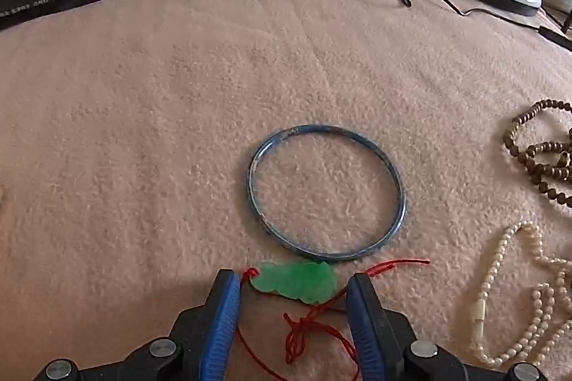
| the green pendant width (centimeters) | 1.3 |
| estimated depth of the green pendant (centimeters) | 12.2 |
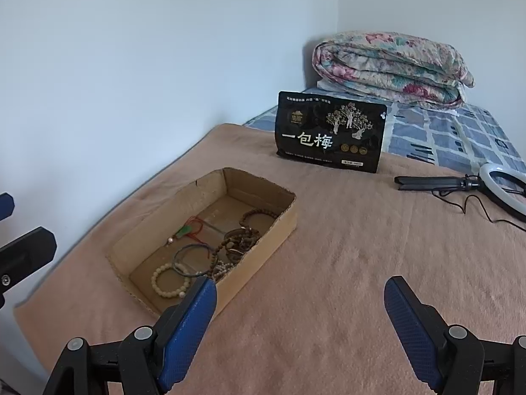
| estimated depth of the box near column 221, row 196 (centimeters) | 46.2 |
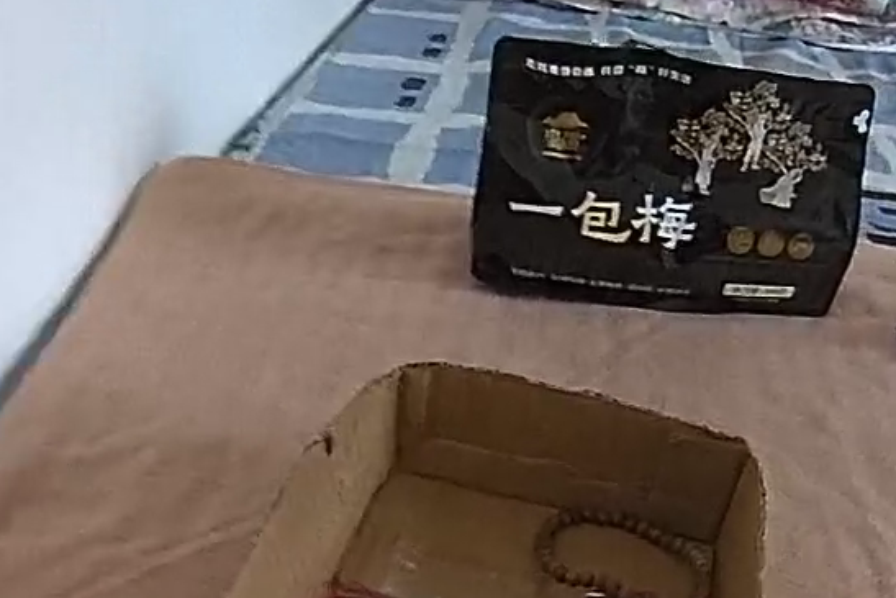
| estimated depth of the cardboard box near column 436, row 479 (centimeters) | 45.6 |
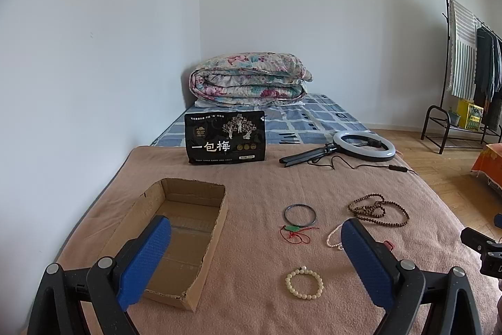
| estimated depth of the black snack bag (centimeters) | 60.1 |
